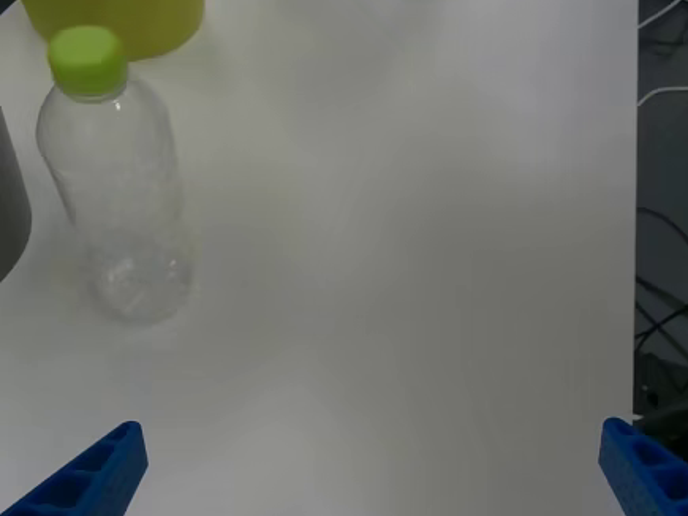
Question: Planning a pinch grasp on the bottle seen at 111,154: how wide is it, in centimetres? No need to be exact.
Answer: 6 centimetres.

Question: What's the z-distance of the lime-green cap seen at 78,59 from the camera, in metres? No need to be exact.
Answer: 0.26 metres.

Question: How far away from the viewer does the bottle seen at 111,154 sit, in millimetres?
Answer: 292 millimetres.

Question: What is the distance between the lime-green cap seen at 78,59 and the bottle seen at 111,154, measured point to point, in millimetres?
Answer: 47 millimetres.

